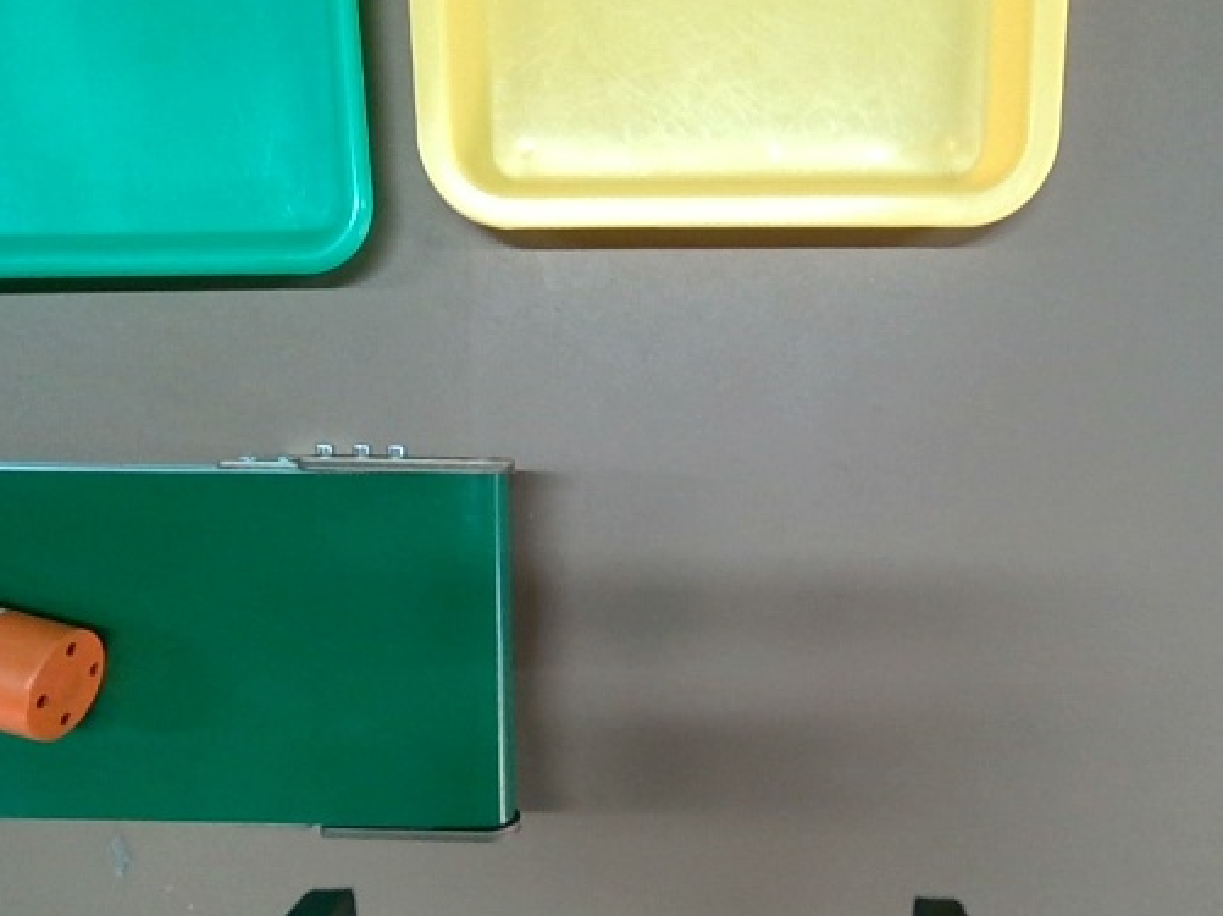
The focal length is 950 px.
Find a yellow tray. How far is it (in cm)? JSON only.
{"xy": [740, 111], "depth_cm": 40.8}
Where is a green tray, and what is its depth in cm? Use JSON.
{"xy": [142, 135], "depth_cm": 41.1}
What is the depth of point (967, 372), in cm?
42.9
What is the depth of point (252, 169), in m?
0.41
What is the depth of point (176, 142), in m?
0.41
